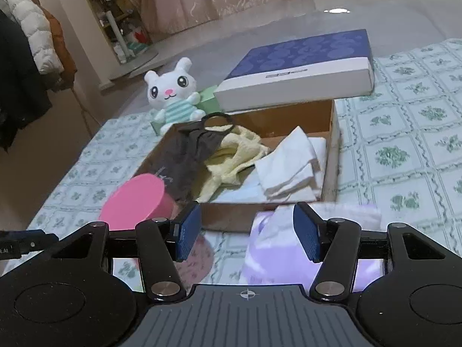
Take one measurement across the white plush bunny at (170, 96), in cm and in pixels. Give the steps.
Physical size ≈ 11.9 cm
Edge pixels: (149, 103), (196, 88)
Size in pixels = √((196 - 149)² + (103 - 88)²) = 49 px
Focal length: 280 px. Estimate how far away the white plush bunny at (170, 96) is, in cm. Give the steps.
Depth = focal length × physical size / size in pixels = 280 × 11.9 / 49 = 68.0 cm
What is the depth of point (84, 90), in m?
1.619
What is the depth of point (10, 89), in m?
0.817
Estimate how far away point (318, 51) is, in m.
0.641
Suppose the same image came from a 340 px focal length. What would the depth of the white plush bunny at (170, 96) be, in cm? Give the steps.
Depth = focal length × physical size / size in pixels = 340 × 11.9 / 49 = 82.6 cm
